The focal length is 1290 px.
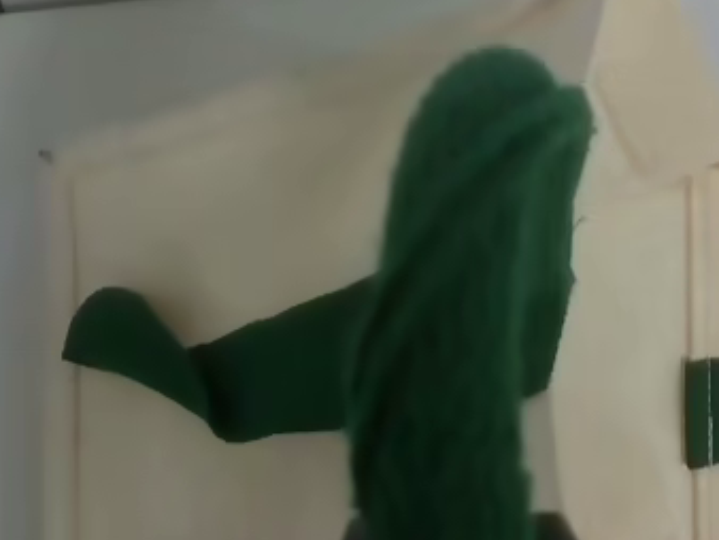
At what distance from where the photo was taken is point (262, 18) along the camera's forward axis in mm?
382

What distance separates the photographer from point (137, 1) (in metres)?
0.379

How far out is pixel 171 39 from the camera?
377 mm

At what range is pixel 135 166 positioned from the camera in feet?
1.190

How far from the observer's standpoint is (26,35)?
1.217 ft

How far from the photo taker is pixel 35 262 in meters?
0.354

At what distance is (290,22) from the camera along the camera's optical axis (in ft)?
1.257

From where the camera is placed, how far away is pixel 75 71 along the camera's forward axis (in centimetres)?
37.0

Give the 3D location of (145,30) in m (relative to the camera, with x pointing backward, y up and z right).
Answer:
(-0.376, 0.068, -0.061)

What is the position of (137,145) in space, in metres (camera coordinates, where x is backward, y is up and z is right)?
(-0.362, 0.034, -0.061)

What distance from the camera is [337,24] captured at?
385 millimetres

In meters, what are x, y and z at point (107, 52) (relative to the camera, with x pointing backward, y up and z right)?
(-0.373, 0.062, -0.071)
